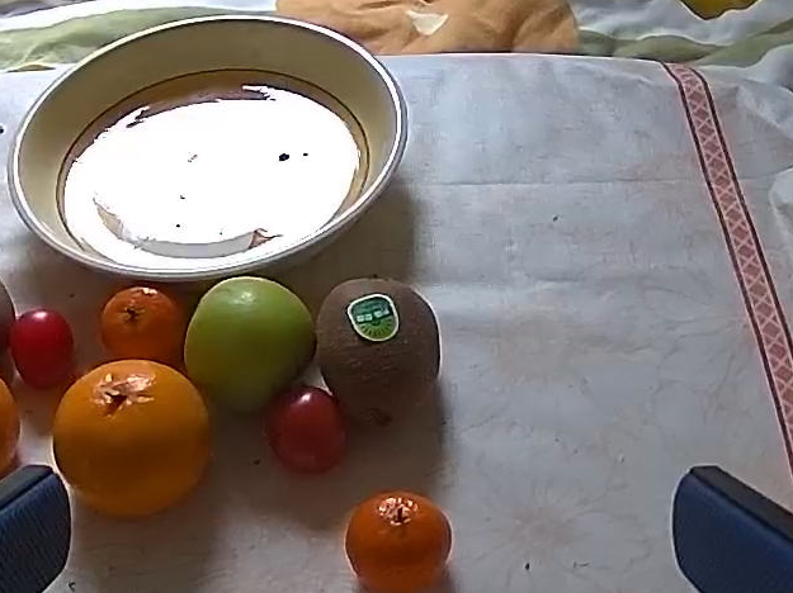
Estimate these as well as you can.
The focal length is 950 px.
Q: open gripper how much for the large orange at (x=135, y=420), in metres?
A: approx. 0.060 metres
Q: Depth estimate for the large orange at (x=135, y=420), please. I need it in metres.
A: approx. 0.339 metres
